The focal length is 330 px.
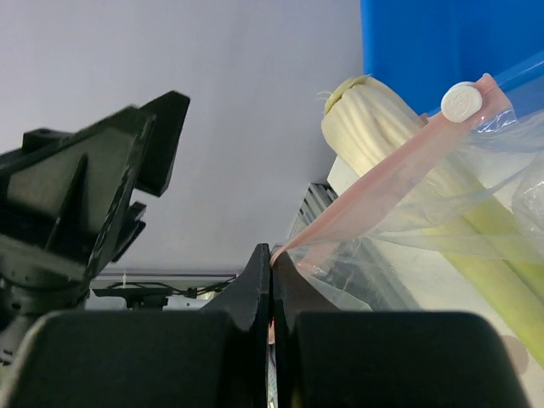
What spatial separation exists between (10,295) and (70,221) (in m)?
0.089

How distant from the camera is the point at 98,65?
0.509 meters

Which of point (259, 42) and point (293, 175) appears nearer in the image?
point (259, 42)

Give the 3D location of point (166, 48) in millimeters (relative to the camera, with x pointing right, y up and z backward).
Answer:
(-172, 250, -520)

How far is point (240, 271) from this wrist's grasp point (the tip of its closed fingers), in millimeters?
739

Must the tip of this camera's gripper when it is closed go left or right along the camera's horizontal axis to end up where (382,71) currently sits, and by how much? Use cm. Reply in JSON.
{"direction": "right", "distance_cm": 12.7}

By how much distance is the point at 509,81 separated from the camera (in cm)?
23.4

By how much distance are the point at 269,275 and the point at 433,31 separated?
44.9cm

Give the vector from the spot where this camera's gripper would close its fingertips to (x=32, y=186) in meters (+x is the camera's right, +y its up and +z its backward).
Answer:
(-0.116, 0.030, -0.010)

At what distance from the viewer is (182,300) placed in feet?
1.752

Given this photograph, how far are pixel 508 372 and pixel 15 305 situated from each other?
26.7 centimetres

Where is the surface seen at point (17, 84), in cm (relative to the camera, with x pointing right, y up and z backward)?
(-39.1, 18.6, -49.8)

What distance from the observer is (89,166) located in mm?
156

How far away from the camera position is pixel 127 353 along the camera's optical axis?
3.2 cm

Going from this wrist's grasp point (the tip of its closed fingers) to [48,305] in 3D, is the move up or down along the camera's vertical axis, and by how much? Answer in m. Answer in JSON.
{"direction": "down", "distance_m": 0.044}

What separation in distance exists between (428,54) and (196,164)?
43.5cm

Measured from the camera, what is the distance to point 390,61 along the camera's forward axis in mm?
392

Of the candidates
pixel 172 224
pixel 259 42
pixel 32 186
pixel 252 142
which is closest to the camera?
pixel 32 186

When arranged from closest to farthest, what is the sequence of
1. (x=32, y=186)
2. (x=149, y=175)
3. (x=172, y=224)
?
(x=32, y=186) < (x=149, y=175) < (x=172, y=224)

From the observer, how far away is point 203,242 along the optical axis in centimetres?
77.8

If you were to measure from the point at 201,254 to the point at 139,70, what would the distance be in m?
0.430

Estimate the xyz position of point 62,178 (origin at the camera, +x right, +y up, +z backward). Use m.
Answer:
(-0.102, 0.014, -0.158)

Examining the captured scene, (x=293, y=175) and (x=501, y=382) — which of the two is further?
(x=293, y=175)

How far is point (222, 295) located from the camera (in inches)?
3.50

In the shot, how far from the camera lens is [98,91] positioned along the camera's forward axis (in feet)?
1.742

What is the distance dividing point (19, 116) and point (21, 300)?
450 mm

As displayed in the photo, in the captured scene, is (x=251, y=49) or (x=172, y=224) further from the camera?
(x=172, y=224)
